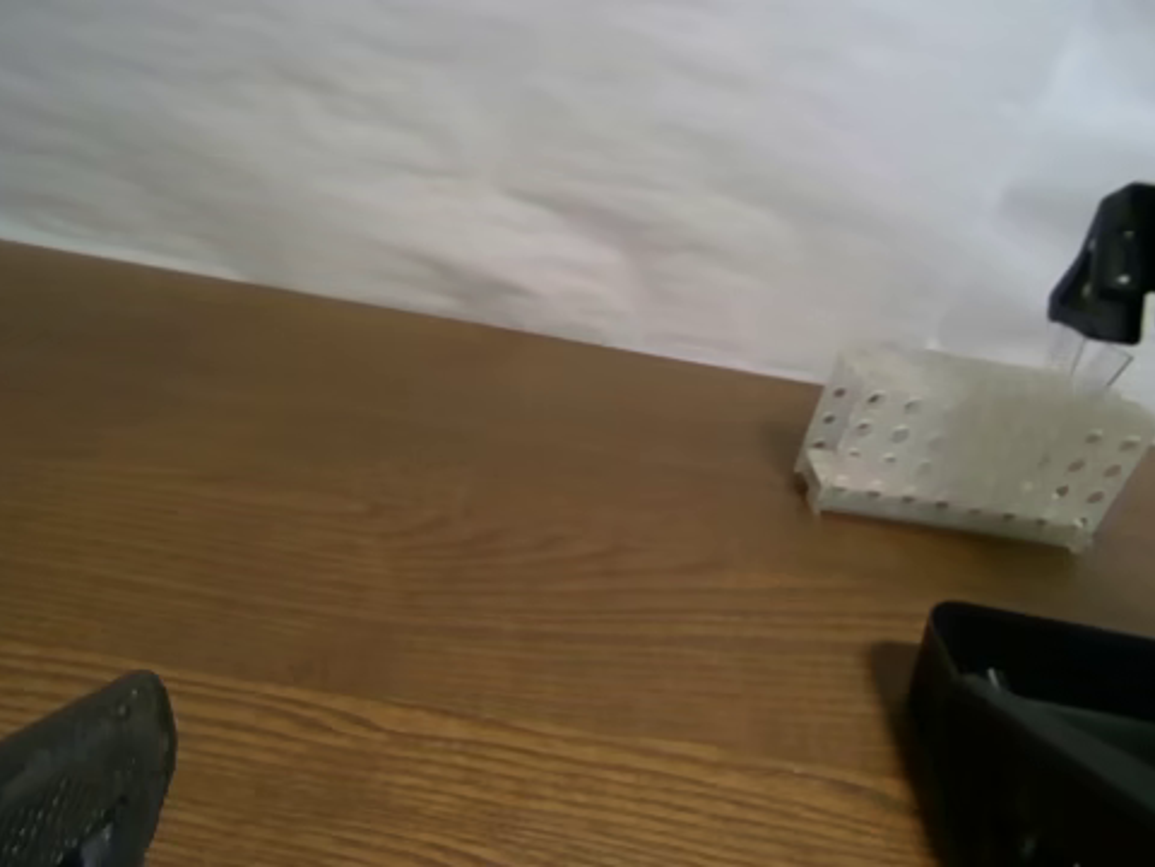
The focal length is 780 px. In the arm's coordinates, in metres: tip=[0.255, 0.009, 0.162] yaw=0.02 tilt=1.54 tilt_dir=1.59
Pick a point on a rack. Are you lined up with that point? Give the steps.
Rack: pixel (968, 446)
Spot straight below the gripper: below the picture
Gap right in the picture ≈ 0.249 m
Gap up in the picture ≈ 0.348 m
Picture right, in the arm's axes = (cos(yaw), sin(yaw)) = (cos(0.02), sin(0.02)) = (1.000, 0.020)
Picture up, in the arm's axes = (-sin(yaw), cos(yaw)) = (-0.020, 1.000)
Move = gap right × picture right + gap up × picture up = 0.249 × (1.000, 0.020) + 0.348 × (-0.020, 1.000) = (0.242, 0.353) m
Target = tip + move = (0.255, 0.009) + (0.242, 0.353) = (0.497, 0.362) m
Length of the move = √(0.242² + 0.353²) = 0.428 m
Lined up (within 0.02 m)? 0.428 ≥ 0.02, so no
